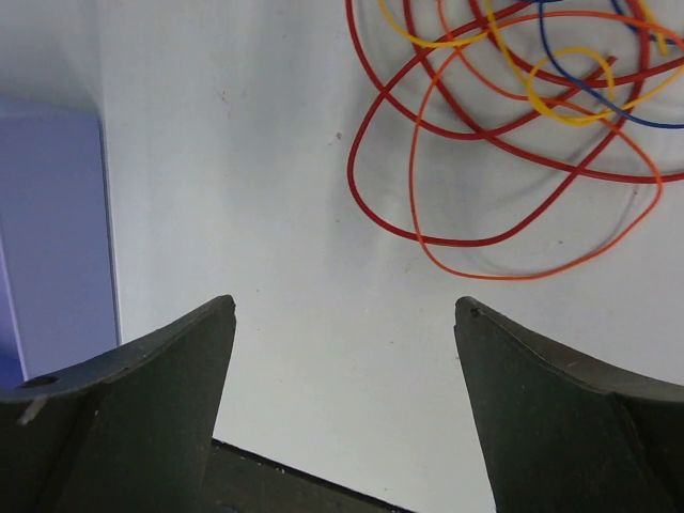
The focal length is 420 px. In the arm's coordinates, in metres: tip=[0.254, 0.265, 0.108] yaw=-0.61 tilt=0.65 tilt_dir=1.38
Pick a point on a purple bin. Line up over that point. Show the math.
Purple bin: at (58, 310)
Going straight down, the gripper lands at: (395, 241)
Error right in the image ≈ -0.199 m
Error up in the image ≈ -0.045 m
Image right, in the arm's axes = (cos(yaw), sin(yaw)) = (cos(-0.61), sin(-0.61)) = (0.820, -0.573)
Image up, in the arm's axes = (-sin(yaw), cos(yaw)) = (0.573, 0.820)
Move = error right × image right + error up × image up = -0.199 × (0.820, -0.573) + (-0.045) × (0.573, 0.820) = (-0.189, 0.077) m
Target = tip + move = (0.254, 0.265) + (-0.189, 0.077) = (0.065, 0.342) m
Length of the move = √((-0.189)² + 0.077²) = 0.204 m
Lined up to begin with (within 0.02 m)? 0.204 ≥ 0.02, so no
